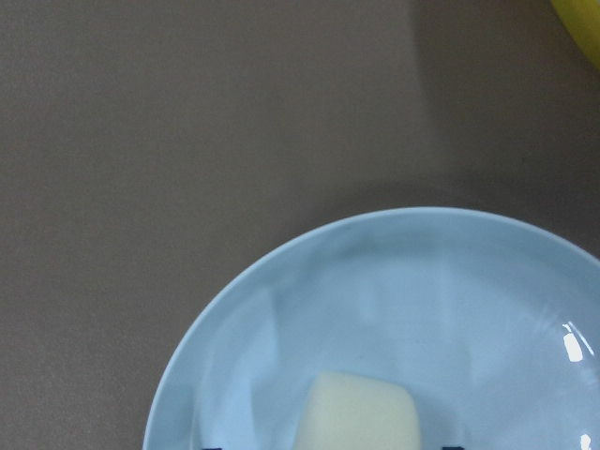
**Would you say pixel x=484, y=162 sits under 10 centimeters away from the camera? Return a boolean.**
False

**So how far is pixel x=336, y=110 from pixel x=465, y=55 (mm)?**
50

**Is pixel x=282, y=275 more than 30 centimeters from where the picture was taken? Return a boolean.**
False

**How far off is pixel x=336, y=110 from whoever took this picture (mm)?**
157

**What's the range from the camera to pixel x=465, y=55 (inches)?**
6.1

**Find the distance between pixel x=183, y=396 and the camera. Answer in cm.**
15.1

